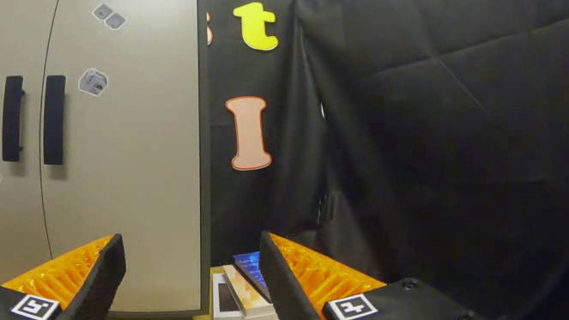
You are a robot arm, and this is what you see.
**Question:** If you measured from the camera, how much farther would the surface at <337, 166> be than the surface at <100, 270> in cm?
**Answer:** 102.1 cm

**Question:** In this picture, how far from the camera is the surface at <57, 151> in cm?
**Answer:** 28.1 cm

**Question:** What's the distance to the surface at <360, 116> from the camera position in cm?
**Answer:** 95.5 cm

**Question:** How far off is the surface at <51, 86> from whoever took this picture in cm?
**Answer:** 26.5 cm

